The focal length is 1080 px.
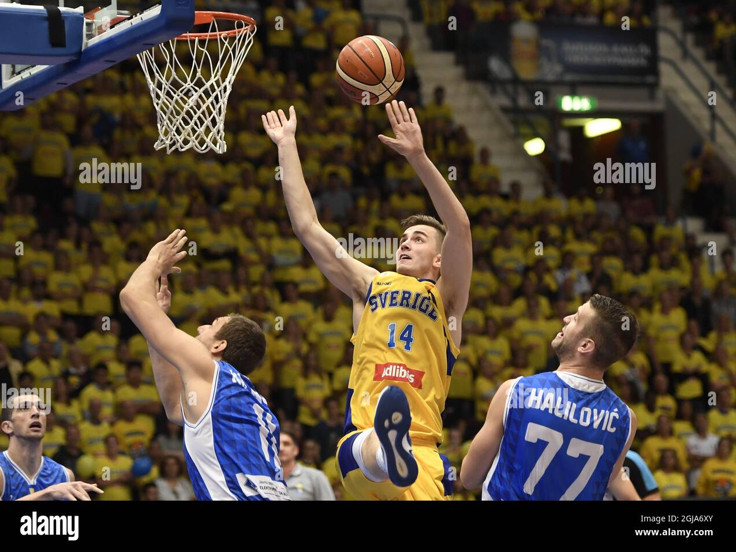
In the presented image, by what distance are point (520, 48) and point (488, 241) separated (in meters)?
3.74

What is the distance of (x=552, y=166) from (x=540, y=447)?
12.4 m

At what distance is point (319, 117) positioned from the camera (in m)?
12.6

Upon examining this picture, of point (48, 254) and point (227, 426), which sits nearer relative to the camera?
point (227, 426)

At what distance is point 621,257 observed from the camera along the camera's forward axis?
1266 cm

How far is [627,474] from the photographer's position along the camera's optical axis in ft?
23.4

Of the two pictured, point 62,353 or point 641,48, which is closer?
point 62,353

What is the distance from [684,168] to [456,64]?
3.53m

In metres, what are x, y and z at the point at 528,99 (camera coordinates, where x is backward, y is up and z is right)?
(-15.33, 2.51, 2.28)

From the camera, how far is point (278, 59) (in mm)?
13163

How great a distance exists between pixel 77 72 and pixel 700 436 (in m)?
7.59

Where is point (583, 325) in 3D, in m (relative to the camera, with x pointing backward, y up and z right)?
(-4.41, -0.20, 0.88)

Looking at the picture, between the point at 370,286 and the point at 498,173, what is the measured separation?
8.57 meters

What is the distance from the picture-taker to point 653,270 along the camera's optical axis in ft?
41.2

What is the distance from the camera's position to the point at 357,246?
35.8 ft

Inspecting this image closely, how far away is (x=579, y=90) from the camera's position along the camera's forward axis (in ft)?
50.4

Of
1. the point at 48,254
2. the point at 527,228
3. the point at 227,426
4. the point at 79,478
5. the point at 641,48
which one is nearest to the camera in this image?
the point at 227,426

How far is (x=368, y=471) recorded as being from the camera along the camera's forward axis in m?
4.41

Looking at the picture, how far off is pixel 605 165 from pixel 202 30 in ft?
23.5

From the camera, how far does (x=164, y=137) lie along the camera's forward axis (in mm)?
5780

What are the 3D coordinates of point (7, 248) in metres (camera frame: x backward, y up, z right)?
(-10.07, 0.26, -3.37)

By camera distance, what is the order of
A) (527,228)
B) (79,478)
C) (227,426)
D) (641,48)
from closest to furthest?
(227,426) → (79,478) → (527,228) → (641,48)

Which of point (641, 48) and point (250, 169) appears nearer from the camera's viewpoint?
point (250, 169)
